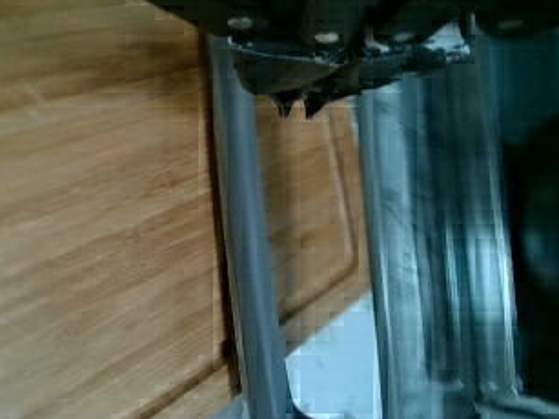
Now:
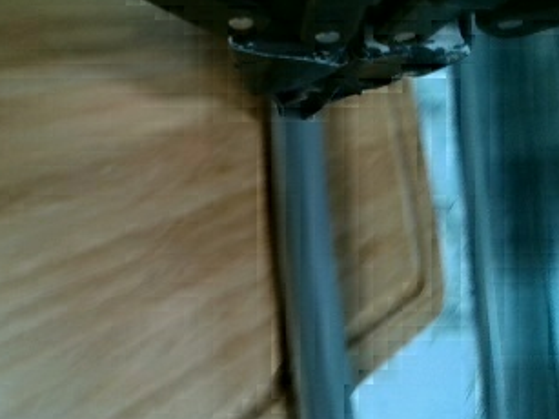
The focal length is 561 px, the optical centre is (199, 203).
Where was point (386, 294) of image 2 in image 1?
[324, 277]
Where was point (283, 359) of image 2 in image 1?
[226, 334]
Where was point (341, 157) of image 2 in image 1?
[281, 163]
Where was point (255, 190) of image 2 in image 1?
[204, 198]
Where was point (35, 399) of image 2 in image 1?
[24, 371]
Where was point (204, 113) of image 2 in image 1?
[157, 139]
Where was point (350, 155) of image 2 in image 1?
[290, 161]
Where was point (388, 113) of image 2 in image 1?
[326, 122]
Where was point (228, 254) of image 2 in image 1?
[180, 251]
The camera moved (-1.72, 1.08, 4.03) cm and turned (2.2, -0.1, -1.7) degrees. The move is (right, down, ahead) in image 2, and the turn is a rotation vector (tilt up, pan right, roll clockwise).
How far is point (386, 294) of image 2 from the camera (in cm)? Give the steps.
Same point in image 1: (324, 277)
Lens distortion: small
Corrected for the turn = (324, 277) rotated by (-2.2, 0.1, 1.7) degrees = (323, 303)
Parallax in x = 323 - 386 = -63 px
Pixels from centre = 323 - 199 = 124 px
Depth = (focal length · move right - pixels from centre · move ahead) / parallax = (561 · (-1.72) - 124 · 4.03) / (-63) = (-964.92 - 499.72) / (-63) = -1464.64 / (-63) = 23.2 cm
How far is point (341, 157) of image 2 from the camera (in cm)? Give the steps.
Same point in image 1: (281, 163)
Lens distortion: small
Corrected for the turn = (281, 163) rotated by (-2.2, 0.1, 1.7) degrees = (283, 187)
Parallax in x = 283 - 341 = -58 px
Pixels from centre = 283 - 199 = 84 px
Depth = (focal length · move right - pixels from centre · move ahead) / parallax = (561 · (-1.72) - 84 · 4.03) / (-58) = (-964.92 - 338.52) / (-58) = -1303.44 / (-58) = 22.5 cm
